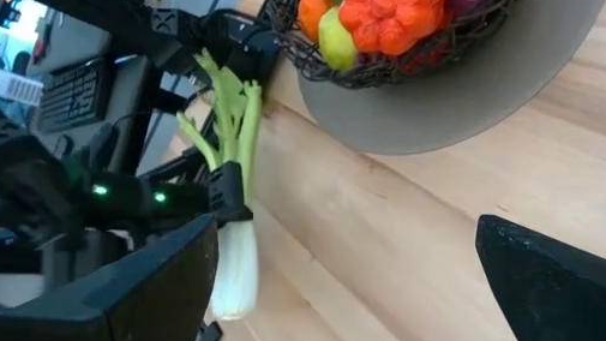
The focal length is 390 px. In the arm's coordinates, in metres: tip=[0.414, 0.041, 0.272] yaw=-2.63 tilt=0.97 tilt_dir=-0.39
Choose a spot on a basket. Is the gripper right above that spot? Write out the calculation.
Basket: pixel (381, 70)
Spot straight below the gripper: (568, 274)
Offset right in the picture ≈ -0.091 m
Offset up in the picture ≈ 0.173 m
Picture right, in the arm's axes = (cos(yaw), sin(yaw)) = (cos(-2.63), sin(-2.63)) = (-0.872, -0.490)
Picture up, in the arm's axes = (-sin(yaw), cos(yaw)) = (0.490, -0.872)
Move = offset right × picture right + offset up × picture up = -0.091 × (-0.872, -0.490) + 0.173 × (0.490, -0.872) = (0.164, -0.106) m
New position = tip + move = (0.414, 0.041) + (0.164, -0.106) = (0.578, -0.065) m
Distance to move = √(0.164² + (-0.106)²) = 0.195 m
Lined up (within 0.02 m)? 0.195 ≥ 0.02, so no
